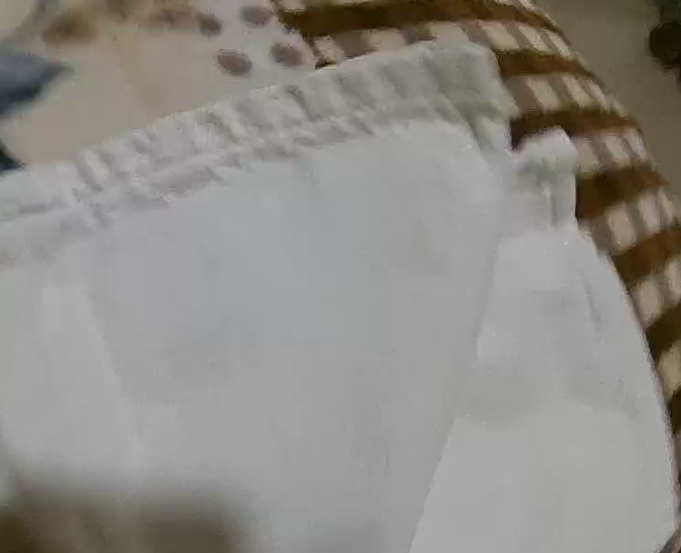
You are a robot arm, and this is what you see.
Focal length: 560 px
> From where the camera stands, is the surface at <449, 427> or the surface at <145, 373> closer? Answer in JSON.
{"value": "surface at <145, 373>"}
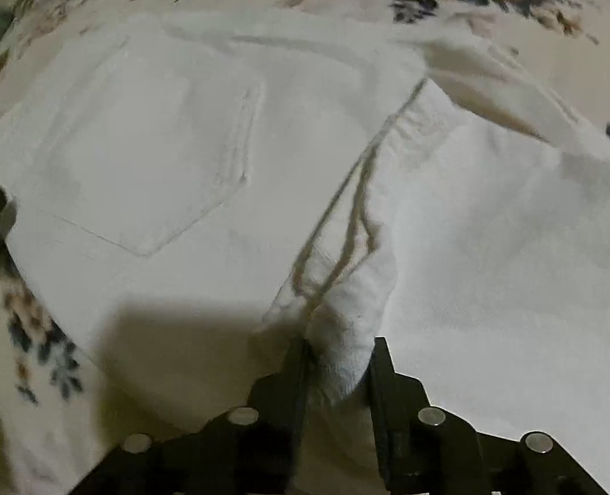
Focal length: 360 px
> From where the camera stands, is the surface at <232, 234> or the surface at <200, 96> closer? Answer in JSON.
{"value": "surface at <232, 234>"}
